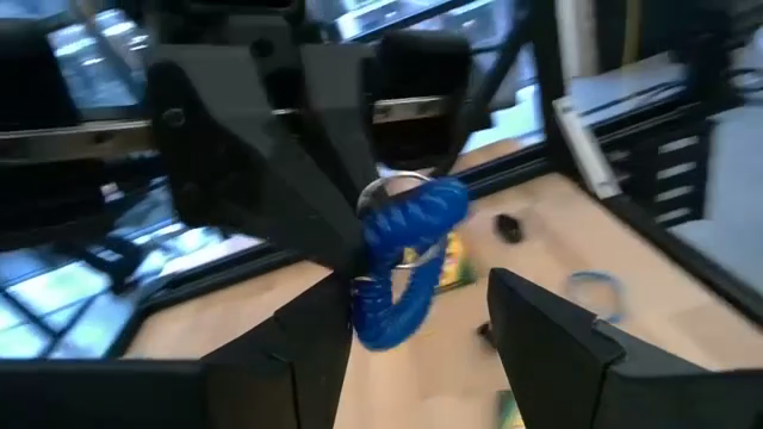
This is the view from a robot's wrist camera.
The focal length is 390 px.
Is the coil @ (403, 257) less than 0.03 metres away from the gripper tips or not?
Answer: yes
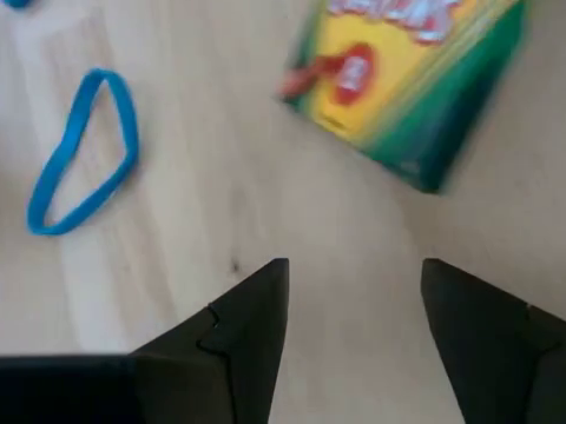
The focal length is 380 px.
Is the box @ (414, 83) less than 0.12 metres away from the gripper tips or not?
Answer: yes
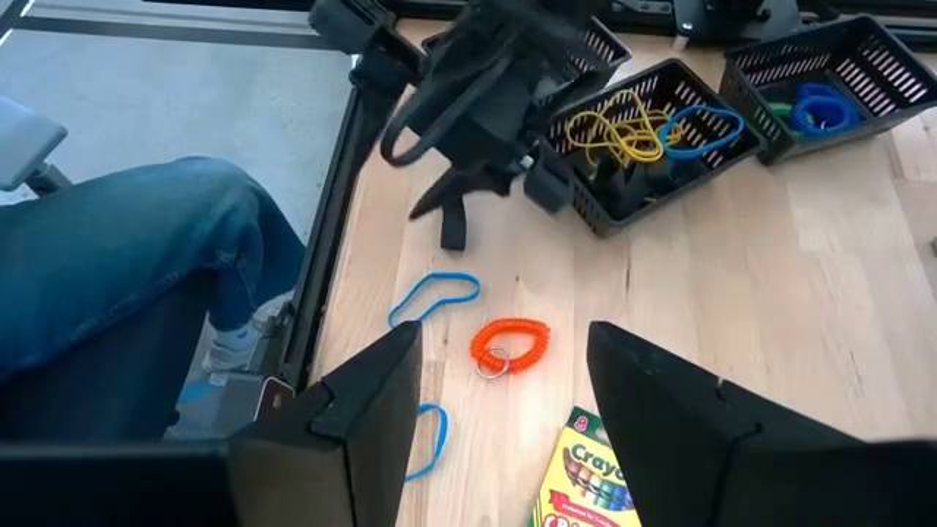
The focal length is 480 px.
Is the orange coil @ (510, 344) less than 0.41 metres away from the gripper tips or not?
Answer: yes
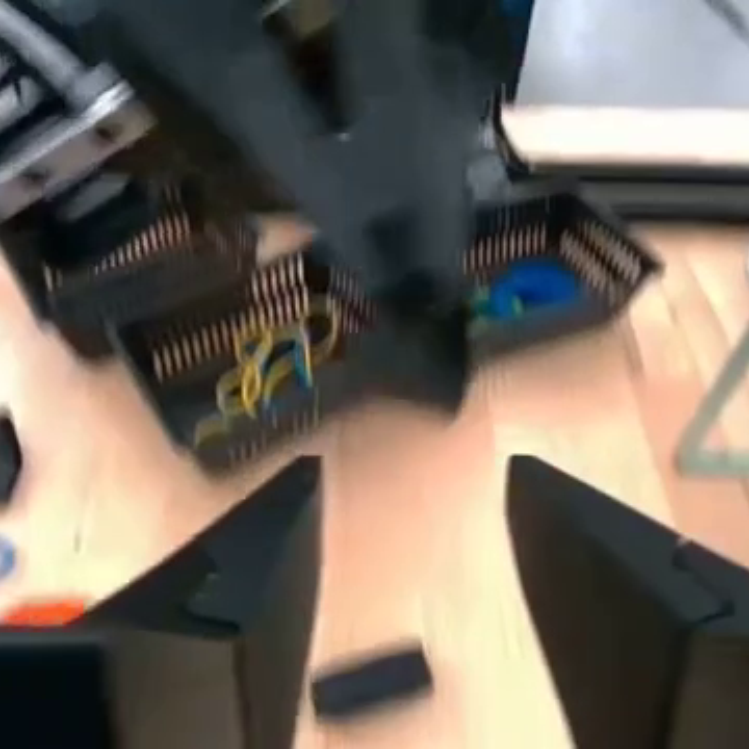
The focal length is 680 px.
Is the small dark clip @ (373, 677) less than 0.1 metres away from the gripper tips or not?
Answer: no
